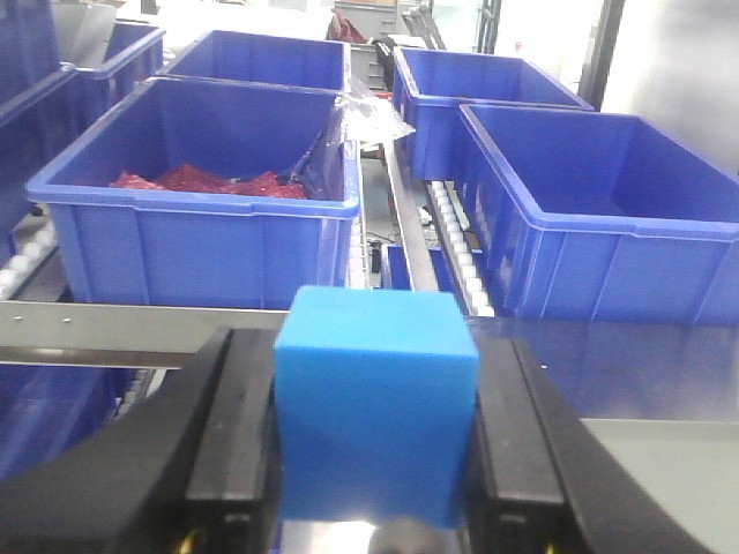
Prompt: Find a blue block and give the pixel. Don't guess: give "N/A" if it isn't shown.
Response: <375, 417>

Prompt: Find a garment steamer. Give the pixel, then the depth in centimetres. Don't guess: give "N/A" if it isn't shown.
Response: N/A

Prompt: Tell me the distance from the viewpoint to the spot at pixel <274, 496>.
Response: Approx. 9.1cm

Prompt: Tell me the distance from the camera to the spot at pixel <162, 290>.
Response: Approx. 68.0cm

